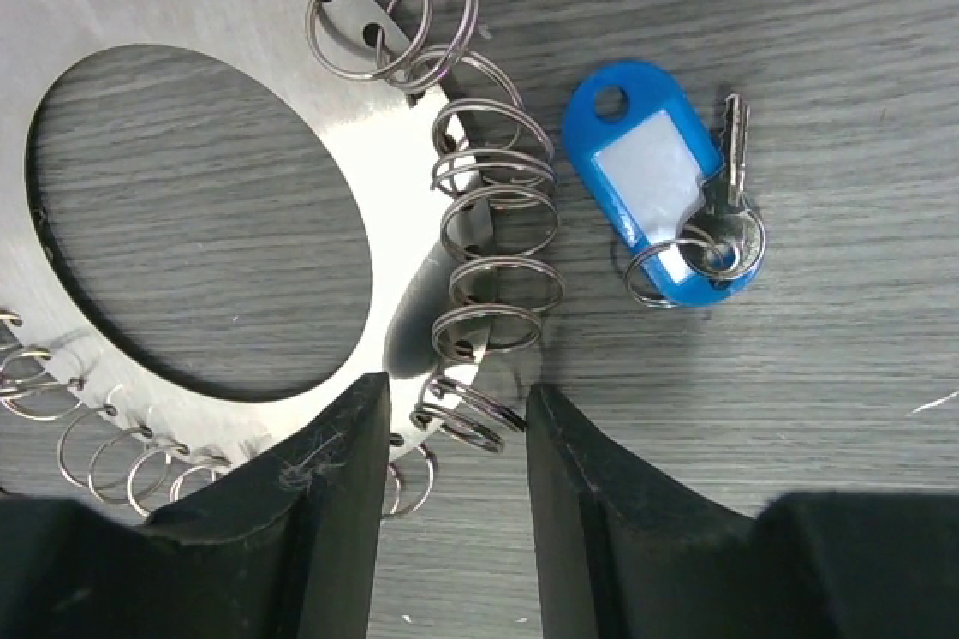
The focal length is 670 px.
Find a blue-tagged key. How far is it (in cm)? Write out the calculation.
Position in the image: (649, 163)
Endpoints: (647, 64), (681, 303)
Span in pixels = √((681 - 647)² + (303 - 64)²) = 241 px
True span ≈ 4.4 cm
Distance = focal length × true span / span in pixels = 670 × 4.4 / 241 = 12.2 cm
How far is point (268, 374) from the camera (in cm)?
16.8
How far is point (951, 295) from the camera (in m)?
0.117
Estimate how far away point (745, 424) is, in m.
0.140
